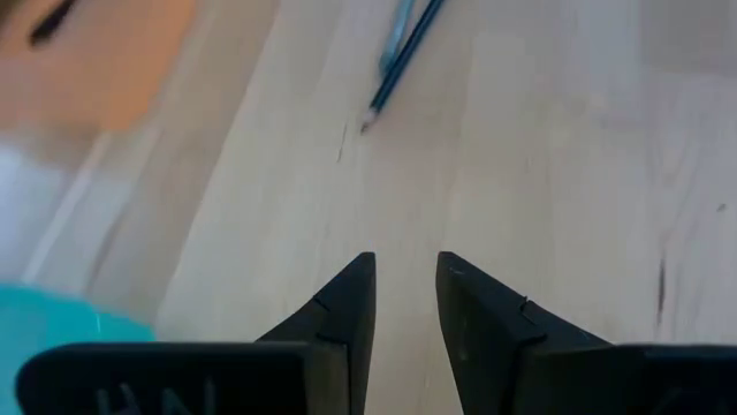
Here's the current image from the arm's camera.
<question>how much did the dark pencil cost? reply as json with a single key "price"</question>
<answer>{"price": "can't tell from the photo"}</answer>
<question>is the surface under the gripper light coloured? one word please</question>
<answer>yes</answer>
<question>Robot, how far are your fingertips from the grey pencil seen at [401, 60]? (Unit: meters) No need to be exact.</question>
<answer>about 0.17 m</answer>
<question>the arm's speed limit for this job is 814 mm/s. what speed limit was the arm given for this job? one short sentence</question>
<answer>the arm's speed limit is 814 mm/s.</answer>
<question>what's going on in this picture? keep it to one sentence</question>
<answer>a black two-fingered gripper is over a pale wooden surface with a couple of pencil-like items at the top, something orange at the top left and something turquoise at the lower left.</answer>
